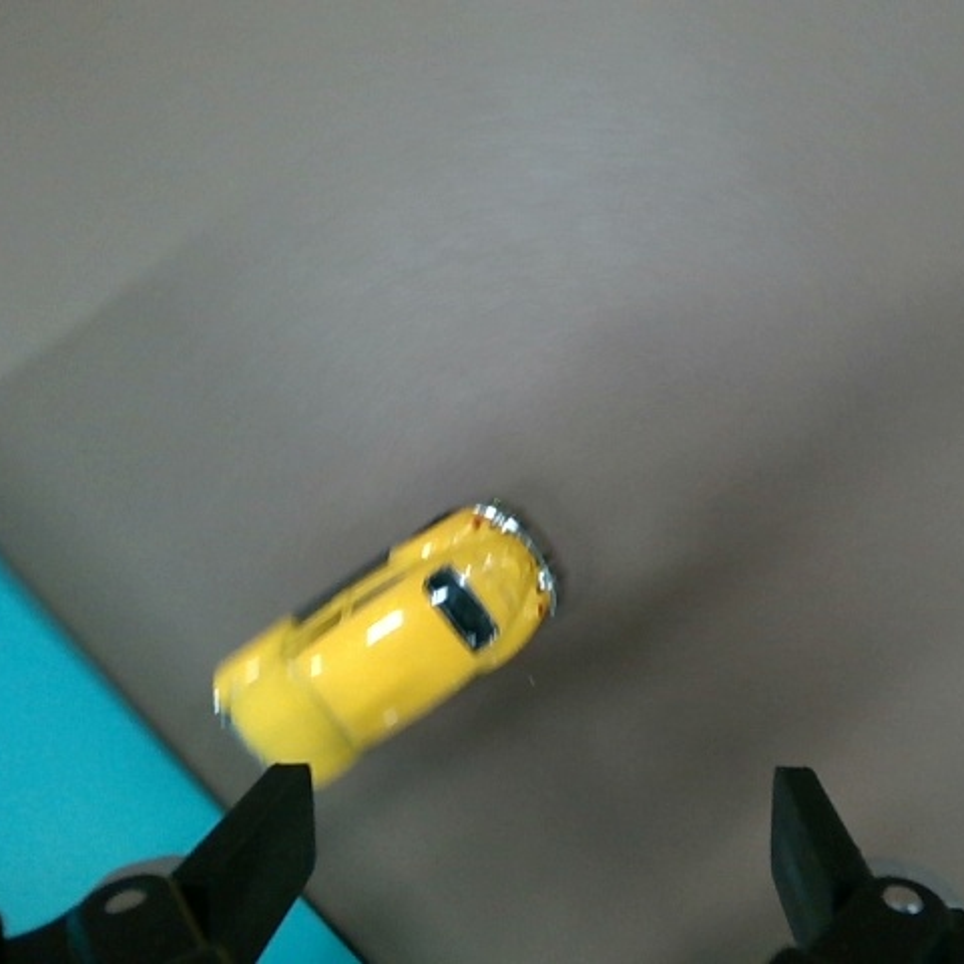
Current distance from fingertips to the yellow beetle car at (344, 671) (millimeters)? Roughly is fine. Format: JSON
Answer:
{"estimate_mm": 77}
